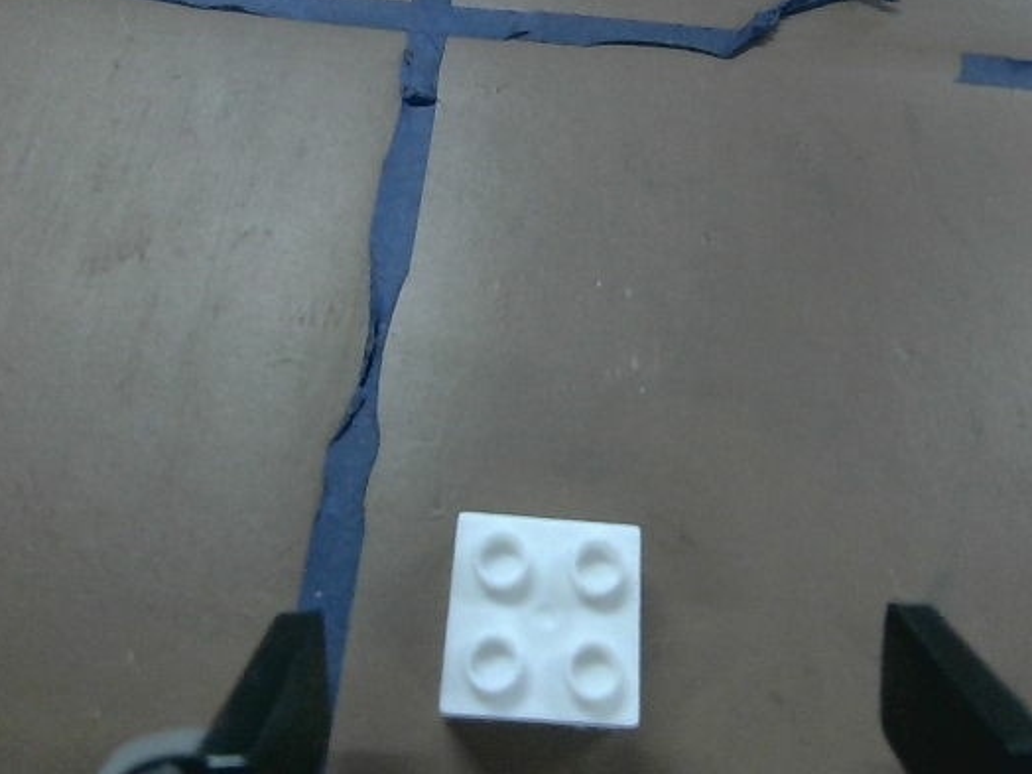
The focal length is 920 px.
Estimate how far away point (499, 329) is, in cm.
19.5
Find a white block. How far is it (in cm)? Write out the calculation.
Position in the image: (542, 637)
Edges: (539, 721), (552, 520)
Span in pixels = √((552 − 539)² + (721 − 520)²) = 201 px
True span ≈ 3.1 cm
Depth = focal length × true span / span in pixels = 920 × 3.1 / 201 = 14.2 cm
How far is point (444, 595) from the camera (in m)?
0.171
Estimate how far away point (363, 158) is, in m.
0.213
